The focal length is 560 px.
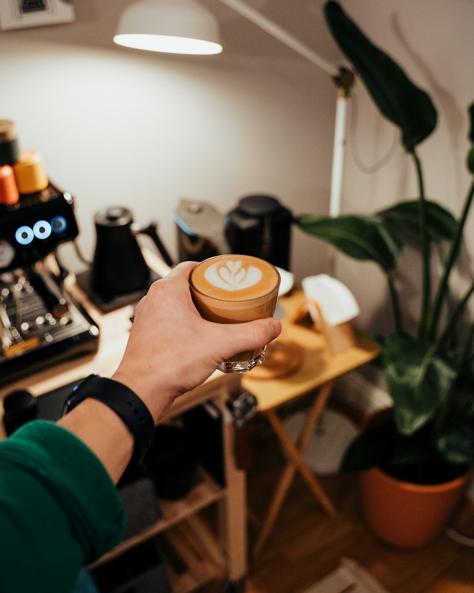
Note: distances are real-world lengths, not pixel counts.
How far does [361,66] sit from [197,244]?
61cm

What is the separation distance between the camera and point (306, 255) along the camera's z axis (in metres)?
2.35

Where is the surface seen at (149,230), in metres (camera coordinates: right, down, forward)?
(-0.23, -0.17, 1.47)

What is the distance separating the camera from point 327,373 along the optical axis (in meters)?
1.65

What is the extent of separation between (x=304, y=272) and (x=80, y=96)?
118 cm

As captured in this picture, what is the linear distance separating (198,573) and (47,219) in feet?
3.85

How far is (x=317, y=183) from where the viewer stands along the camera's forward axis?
86.8 inches

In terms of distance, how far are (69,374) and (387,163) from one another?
1313 millimetres

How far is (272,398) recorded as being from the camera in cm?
154

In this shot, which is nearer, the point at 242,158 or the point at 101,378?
the point at 101,378

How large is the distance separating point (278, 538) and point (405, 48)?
66.4 inches

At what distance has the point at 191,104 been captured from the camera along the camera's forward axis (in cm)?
178

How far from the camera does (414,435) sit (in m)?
1.77

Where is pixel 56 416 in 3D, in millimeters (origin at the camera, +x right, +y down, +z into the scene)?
(-369, 245, 1142)

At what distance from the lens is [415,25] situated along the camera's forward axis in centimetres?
170

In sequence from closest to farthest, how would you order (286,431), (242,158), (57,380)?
(57,380)
(242,158)
(286,431)

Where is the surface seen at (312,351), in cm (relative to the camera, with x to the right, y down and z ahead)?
(23, 17, 173)

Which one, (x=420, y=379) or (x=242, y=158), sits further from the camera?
(x=242, y=158)

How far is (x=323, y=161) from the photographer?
85.5 inches

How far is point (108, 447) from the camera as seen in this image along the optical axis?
0.59 metres

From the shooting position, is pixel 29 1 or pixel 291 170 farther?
pixel 291 170

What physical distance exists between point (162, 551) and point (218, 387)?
3.02 ft

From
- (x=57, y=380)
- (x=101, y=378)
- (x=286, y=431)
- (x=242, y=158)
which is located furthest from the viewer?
(x=286, y=431)
